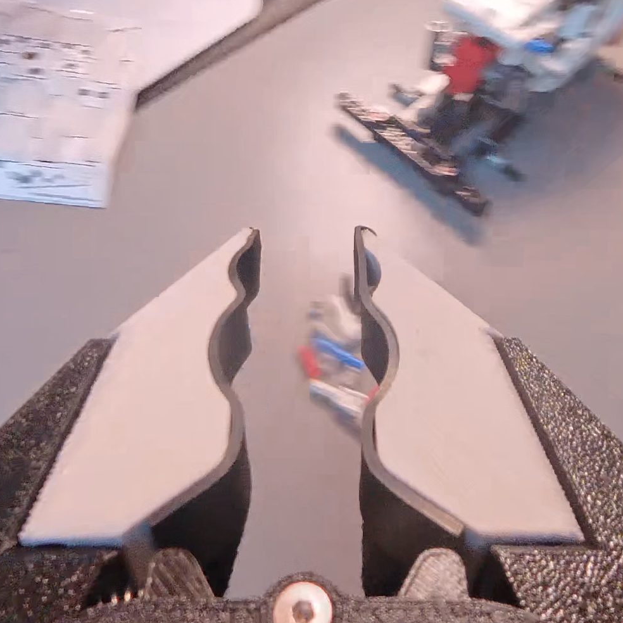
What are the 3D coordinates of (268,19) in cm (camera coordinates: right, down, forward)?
(-2.8, -19.2, 32.7)

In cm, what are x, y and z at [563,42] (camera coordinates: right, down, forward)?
(12.2, -13.1, 24.1)

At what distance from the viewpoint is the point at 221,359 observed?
0.094 metres

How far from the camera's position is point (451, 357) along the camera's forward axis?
3.61 inches

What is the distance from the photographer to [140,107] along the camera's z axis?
0.282m

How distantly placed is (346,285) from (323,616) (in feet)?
0.613

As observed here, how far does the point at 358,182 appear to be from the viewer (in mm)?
269

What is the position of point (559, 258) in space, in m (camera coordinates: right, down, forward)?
(0.125, -0.028, 0.255)

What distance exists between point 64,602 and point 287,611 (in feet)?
0.083

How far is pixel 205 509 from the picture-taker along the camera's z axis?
6.9 cm

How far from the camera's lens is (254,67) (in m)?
0.304

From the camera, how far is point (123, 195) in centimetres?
25.3

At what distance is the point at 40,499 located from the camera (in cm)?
6.9

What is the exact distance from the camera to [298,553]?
0.612ft
